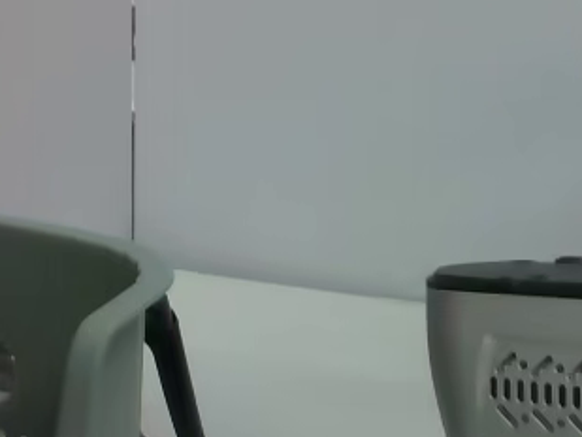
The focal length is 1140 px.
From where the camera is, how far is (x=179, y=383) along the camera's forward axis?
1.845ft

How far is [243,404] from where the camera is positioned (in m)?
0.693

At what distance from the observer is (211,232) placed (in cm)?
94.4

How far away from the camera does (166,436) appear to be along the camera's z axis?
629mm

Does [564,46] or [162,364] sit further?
[564,46]

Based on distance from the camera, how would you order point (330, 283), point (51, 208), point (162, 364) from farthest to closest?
point (330, 283) > point (51, 208) > point (162, 364)

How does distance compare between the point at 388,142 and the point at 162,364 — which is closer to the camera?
the point at 162,364

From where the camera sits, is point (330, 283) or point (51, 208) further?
point (330, 283)

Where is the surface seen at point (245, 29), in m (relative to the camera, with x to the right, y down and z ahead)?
(-0.035, -0.145, 0.893)

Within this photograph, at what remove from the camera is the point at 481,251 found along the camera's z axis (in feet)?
2.893

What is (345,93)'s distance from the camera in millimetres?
883

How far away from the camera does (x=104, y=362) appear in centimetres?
28.1

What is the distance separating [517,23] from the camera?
0.835 metres

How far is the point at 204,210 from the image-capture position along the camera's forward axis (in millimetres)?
941

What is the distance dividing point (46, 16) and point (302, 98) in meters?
0.212

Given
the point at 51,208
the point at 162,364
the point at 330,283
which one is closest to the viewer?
the point at 162,364

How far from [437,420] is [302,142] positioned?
29.7cm

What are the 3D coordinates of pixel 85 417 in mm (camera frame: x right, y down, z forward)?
(-50, 48, 276)

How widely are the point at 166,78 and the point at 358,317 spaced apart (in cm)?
24.8

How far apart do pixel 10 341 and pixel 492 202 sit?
0.554 metres

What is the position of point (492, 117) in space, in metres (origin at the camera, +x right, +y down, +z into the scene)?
(0.149, -0.074, 0.855)

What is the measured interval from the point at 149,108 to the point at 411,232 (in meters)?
0.233

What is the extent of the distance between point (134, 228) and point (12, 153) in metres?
0.229
